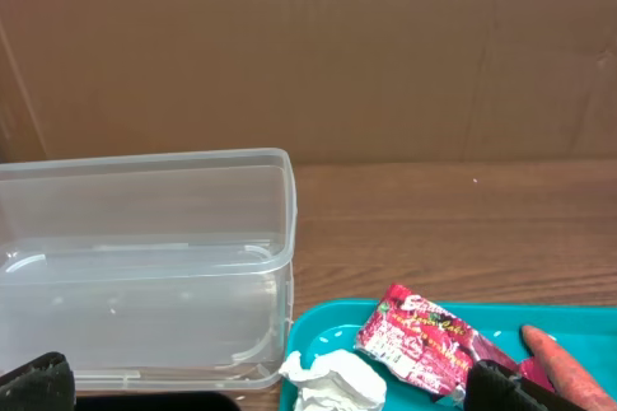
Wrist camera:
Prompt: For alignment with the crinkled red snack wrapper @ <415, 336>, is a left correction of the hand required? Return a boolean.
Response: False

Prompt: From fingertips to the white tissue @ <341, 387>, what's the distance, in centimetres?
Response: Roughly 16.7 centimetres.

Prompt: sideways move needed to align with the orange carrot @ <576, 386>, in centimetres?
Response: Right by 18.6 centimetres.

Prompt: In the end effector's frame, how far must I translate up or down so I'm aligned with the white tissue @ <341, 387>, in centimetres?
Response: Down by 12.0 centimetres.

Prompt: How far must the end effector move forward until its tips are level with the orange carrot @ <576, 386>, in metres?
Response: Roughly 0.111 metres.

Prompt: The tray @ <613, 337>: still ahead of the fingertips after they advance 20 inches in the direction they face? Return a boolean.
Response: False

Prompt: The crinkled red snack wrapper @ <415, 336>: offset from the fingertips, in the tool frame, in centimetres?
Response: Right by 10.3 centimetres / down by 12.4 centimetres / forward by 15.8 centimetres.

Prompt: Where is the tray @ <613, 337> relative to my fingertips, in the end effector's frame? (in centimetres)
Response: Right by 25.4 centimetres / down by 13.2 centimetres / forward by 16.6 centimetres.

